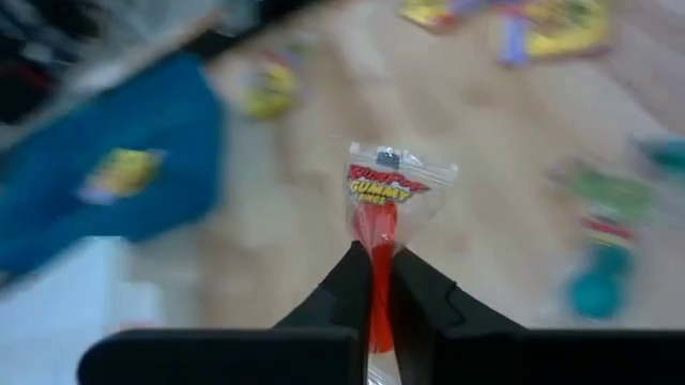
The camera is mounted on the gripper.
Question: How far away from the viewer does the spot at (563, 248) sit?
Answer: 20.4cm

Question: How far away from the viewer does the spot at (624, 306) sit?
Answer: 17.8cm

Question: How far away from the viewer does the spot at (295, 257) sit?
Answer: 27.2cm

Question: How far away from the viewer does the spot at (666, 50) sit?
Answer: 24.1cm

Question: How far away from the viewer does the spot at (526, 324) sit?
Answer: 19.1cm

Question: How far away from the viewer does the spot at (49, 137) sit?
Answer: 43.8cm

